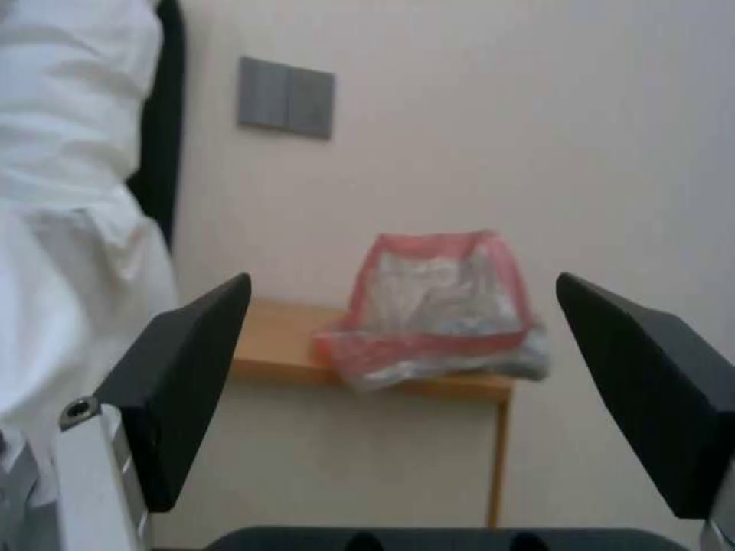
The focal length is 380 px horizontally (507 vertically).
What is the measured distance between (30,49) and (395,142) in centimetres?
53.3

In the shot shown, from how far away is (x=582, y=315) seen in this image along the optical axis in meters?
0.108

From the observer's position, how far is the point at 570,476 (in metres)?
0.809

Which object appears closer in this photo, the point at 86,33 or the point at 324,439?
the point at 324,439

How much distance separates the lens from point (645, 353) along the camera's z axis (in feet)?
0.277

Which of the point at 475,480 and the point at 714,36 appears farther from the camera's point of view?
the point at 714,36

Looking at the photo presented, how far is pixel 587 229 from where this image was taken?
78.2cm

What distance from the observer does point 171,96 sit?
2.108 feet

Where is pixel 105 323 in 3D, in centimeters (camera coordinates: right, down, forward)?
(-31.0, 4.2, 43.7)

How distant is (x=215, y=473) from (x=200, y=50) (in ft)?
1.838

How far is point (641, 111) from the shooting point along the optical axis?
2.563 feet

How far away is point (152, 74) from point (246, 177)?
18.8 centimetres

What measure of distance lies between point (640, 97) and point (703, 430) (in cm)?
92.3

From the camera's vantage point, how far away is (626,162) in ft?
2.571

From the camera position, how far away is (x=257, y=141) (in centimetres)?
69.4

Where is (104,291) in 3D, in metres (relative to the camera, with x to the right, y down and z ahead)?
(-0.309, 0.013, 0.435)

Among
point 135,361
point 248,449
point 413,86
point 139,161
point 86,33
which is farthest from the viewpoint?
point 413,86
